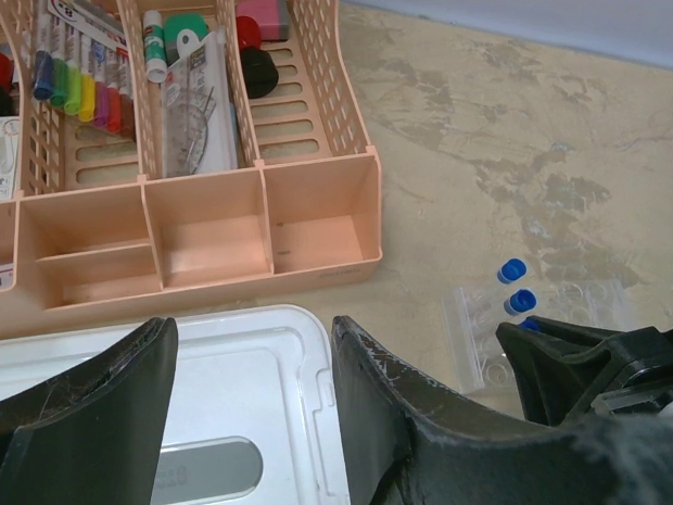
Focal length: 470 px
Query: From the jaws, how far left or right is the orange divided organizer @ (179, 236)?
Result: 6.8 cm left
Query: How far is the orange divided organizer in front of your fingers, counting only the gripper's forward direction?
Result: ~16.9 cm
